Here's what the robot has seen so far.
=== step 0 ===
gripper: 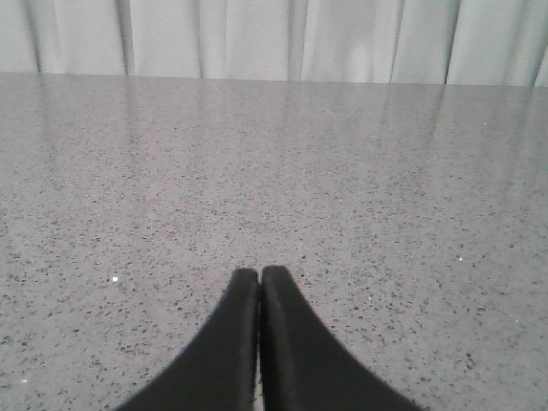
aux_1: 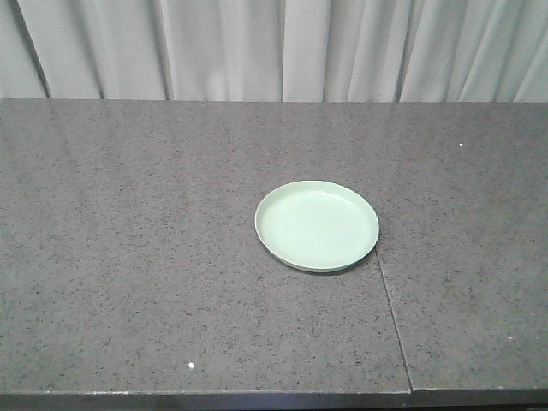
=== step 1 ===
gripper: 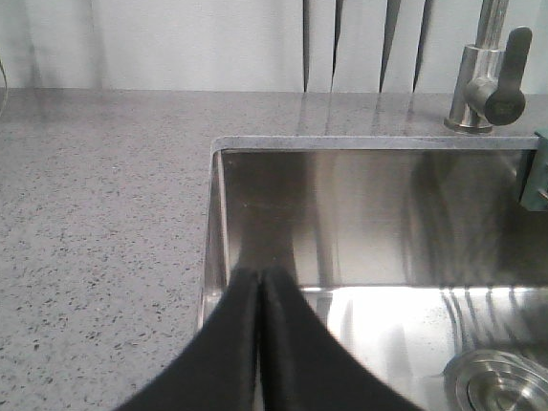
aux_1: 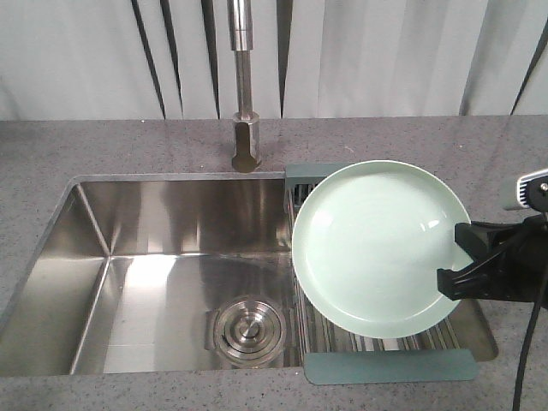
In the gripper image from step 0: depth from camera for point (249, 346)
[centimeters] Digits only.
8.6
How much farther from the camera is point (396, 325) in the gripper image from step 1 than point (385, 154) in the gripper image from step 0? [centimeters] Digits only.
7.5
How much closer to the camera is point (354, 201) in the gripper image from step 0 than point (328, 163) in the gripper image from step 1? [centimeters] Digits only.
12.7
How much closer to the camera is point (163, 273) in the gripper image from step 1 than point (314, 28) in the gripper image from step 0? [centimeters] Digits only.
40.7
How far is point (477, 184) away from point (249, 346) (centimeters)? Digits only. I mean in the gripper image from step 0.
38.1
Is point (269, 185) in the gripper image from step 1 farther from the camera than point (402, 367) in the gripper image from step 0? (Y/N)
Y
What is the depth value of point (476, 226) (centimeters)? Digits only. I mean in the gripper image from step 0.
35.5
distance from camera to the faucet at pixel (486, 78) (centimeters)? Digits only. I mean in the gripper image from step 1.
48.6
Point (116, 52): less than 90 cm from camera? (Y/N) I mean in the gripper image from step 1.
Y
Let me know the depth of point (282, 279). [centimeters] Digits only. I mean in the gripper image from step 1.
10.5
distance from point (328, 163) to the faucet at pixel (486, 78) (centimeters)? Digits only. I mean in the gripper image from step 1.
18.2
